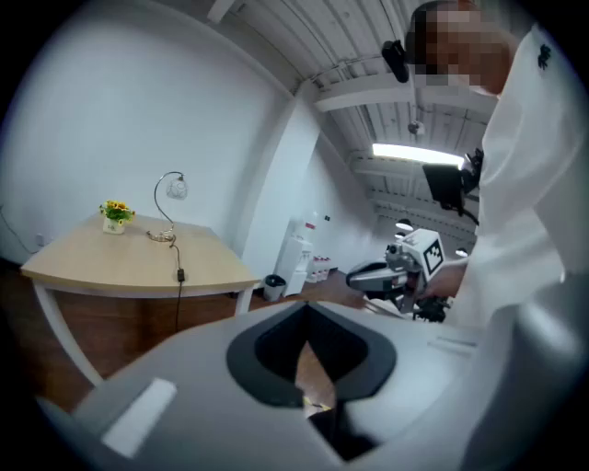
<question>Judging by depth only, is the lamp at x=171, y=189 nearer to the viewer than the spot at x=360, y=270? True or false?</question>
<answer>False.</answer>
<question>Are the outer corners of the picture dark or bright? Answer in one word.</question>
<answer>Dark</answer>
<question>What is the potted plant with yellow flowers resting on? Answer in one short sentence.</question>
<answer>It is resting on the light wooden table.</answer>
<question>How far does the spot at x=375, y=189 lie from the point of view of this shot? I need it in centimeters. Tell me briefly.</question>
<answer>The spot at x=375, y=189 sits about 450.0 centimeters away.</answer>
<question>I'd like the distance from the camera to the spot at x=314, y=252. I need it in centimeters. Tell me briefly.</question>
<answer>Around 304.3 centimeters.</answer>
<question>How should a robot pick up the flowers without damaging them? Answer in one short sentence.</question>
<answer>Grip the pot gently by its sides and keep it upright, without squeezing the blooms.</answer>
